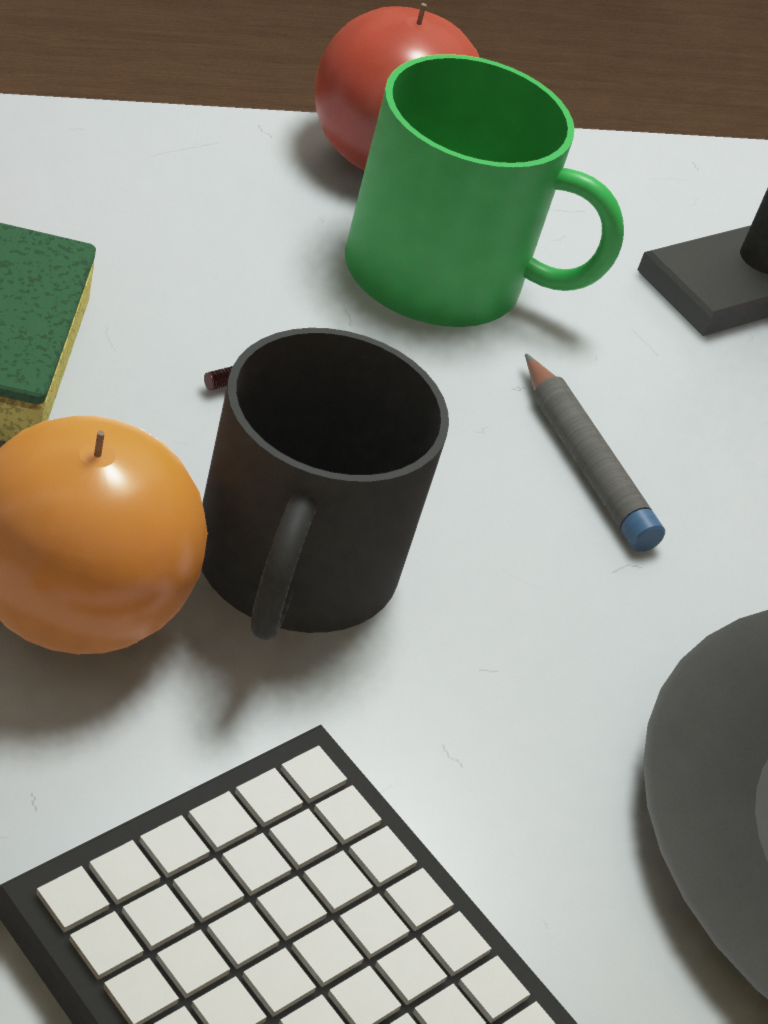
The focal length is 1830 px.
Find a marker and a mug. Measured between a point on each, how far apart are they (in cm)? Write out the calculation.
Marker: at (595, 459), depth: about 76.8 cm
Mug: at (462, 209), depth: about 78.5 cm
Gap in the image plane: about 12.1 cm
Depth gap = 78.5 - 76.8 = 1.7 cm
Total distance = sqrt(gap in the image plane^2 + depth gap^2) = sqrt(12.1^2 + 1.7^2) = 12.2 cm
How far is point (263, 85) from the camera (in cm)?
225.5
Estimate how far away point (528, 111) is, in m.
0.833
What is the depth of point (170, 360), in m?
0.774
